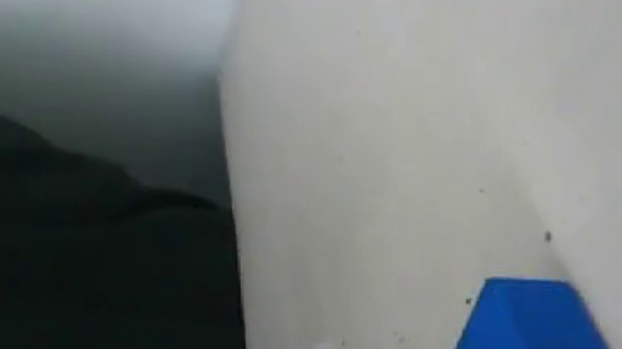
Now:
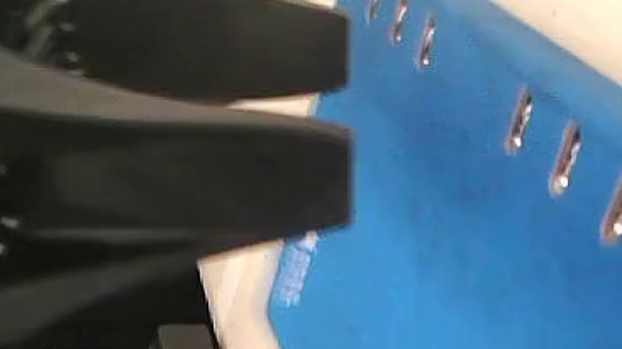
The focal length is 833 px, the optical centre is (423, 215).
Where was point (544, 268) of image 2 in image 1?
out of view
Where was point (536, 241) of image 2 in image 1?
out of view
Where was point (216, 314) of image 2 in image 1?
out of view
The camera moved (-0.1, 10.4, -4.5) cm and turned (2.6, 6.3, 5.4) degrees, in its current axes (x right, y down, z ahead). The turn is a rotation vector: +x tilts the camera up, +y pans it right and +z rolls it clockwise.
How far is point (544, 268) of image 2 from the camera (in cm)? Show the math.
Match in image 1: out of view, so can't triangulate
Estimated depth: about 17.3 cm
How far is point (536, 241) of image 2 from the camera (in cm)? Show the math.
Match in image 1: out of view, so can't triangulate
Estimated depth: about 17.6 cm
